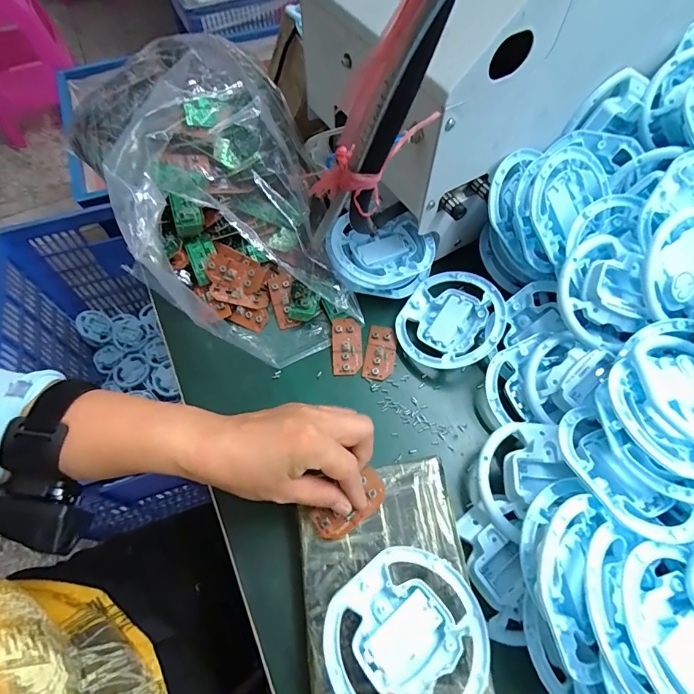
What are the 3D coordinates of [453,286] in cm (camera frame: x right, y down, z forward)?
(11.0, -6.3, 44.3)

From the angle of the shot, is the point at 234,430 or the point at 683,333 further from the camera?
the point at 683,333

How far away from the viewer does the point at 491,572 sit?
1.076 feet

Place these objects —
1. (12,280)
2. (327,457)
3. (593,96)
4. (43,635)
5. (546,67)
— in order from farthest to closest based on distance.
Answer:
1. (12,280)
2. (593,96)
3. (546,67)
4. (327,457)
5. (43,635)

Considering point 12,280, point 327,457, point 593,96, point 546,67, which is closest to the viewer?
point 327,457

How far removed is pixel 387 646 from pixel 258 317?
0.308 m

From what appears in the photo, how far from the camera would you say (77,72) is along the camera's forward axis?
126.5 cm

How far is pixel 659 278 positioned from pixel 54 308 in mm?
1287

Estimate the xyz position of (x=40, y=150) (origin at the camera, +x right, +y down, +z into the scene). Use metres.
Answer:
(-1.187, -0.763, 1.657)

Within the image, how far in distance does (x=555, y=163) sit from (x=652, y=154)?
0.104 meters

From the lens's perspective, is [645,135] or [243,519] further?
[645,135]

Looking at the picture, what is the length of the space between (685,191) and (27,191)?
200.1 cm

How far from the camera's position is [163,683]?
317 mm

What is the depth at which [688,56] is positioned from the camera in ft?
1.374

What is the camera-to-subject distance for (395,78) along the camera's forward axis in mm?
197

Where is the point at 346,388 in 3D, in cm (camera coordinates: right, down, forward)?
(0.0, 4.1, 41.9)

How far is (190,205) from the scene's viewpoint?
1.420ft

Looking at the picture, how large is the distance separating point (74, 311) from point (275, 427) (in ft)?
3.940

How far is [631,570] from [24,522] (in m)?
0.380

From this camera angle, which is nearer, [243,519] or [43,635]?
[43,635]

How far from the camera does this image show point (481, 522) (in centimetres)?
35.0

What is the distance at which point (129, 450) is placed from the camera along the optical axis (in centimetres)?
28.3

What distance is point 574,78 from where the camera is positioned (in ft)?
1.207
